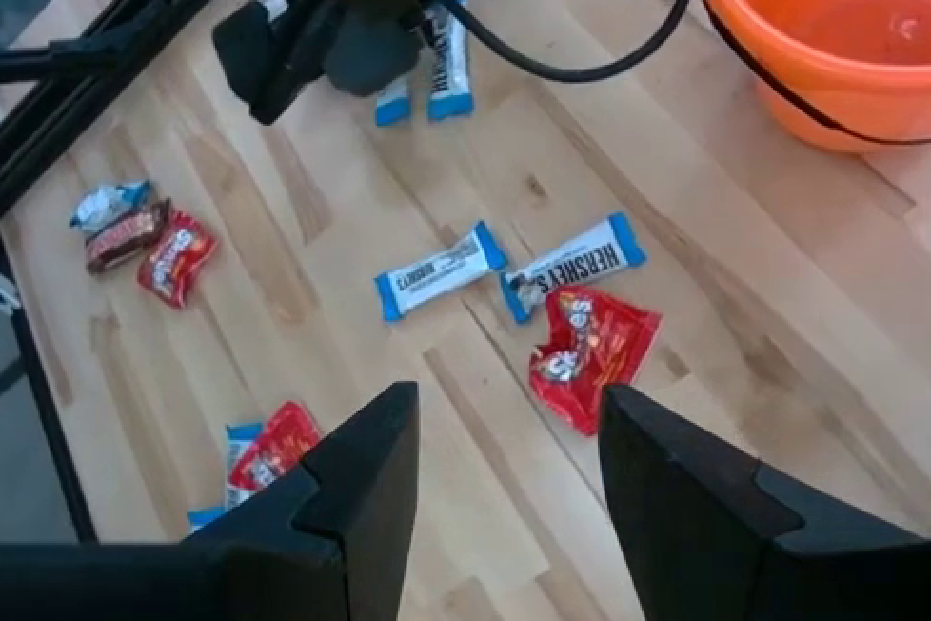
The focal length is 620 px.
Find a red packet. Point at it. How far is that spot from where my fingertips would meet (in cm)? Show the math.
Where the fingertips would meet: pixel (525, 418), depth ≈ 10.9 cm
Red packet: pixel (589, 357), depth ≈ 35.7 cm
Forward = object depth - fingertip depth = 35.7 - 10.9 = 24.8 cm
Right of the fingertips ≈ 6.1 cm
Down from the fingertips ≈ 0.7 cm
Total distance = √(forward² + right² + down²) = √(24.8² + 6.1² + 0.7²) = 25.5 cm
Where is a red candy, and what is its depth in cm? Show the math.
Position in the image: (170, 267)
Edges: (156, 294), (200, 223)
Apparent span = √((200 - 156)² + (294 - 223)²) = 84 px
Real span ≈ 6.9 cm
Distance from the camera = focal length × real span / apparent span = 620 × 6.9 / 84 = 50.9 cm
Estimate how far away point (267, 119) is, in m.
0.404
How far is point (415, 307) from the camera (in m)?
0.417
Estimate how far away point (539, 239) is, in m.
0.400
